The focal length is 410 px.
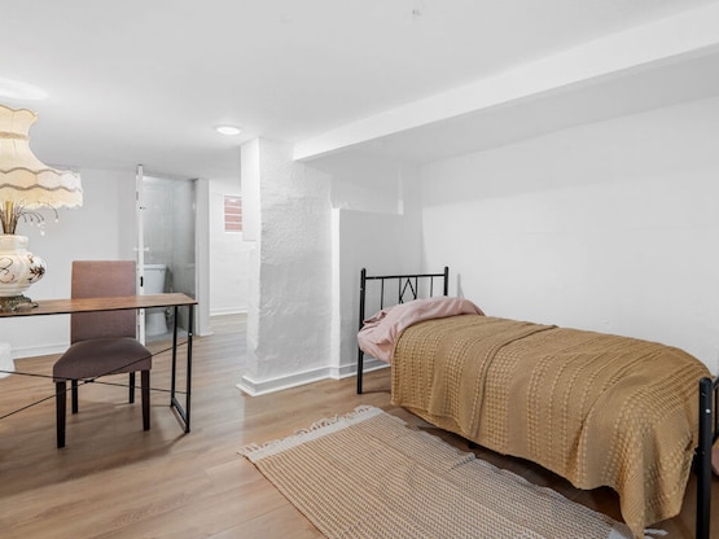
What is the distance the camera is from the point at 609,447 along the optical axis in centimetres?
154

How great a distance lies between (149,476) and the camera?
213cm

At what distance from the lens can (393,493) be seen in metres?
1.92

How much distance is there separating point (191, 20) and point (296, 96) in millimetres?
828

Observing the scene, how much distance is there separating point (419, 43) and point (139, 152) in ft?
9.95

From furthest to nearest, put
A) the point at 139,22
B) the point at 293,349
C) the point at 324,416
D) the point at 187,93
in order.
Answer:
the point at 293,349, the point at 324,416, the point at 187,93, the point at 139,22

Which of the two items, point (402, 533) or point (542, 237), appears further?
point (542, 237)

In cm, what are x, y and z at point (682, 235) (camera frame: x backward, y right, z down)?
(-242, 196, -21)

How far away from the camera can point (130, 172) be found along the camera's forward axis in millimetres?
4841

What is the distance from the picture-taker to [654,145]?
2.52m

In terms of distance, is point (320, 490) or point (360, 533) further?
point (320, 490)

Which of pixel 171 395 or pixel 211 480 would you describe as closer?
pixel 211 480

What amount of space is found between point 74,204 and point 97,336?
1020mm

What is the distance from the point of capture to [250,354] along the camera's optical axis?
3382 millimetres

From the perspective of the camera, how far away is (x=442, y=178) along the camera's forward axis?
3984mm

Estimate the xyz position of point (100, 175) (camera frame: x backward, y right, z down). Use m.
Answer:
(-4.68, -2.82, -1.03)

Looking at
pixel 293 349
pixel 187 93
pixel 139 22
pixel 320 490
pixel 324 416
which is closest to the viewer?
pixel 139 22

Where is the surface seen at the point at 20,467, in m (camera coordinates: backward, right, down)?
(-2.23, -1.74, 1.02)

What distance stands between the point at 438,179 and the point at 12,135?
10.3ft

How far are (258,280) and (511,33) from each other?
2.40 meters

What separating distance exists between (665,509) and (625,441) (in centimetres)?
25

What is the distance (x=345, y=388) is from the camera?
338 centimetres

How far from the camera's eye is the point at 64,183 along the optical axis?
220 centimetres
